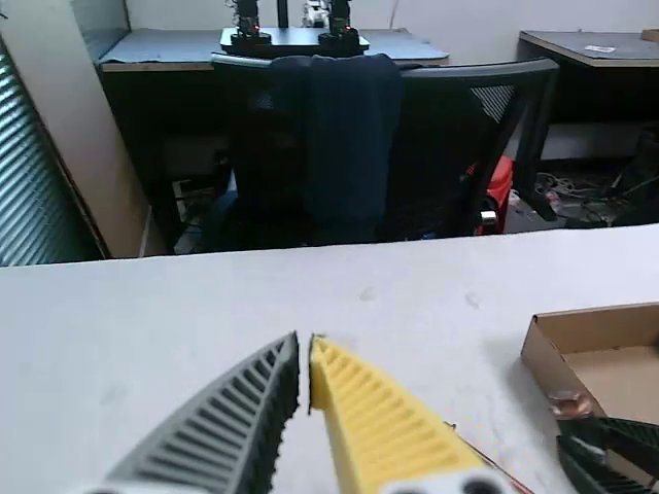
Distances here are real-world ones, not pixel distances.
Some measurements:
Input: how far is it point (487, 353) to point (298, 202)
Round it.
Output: 15 in
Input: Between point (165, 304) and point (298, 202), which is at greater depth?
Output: point (298, 202)
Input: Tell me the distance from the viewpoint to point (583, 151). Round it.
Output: 106 in
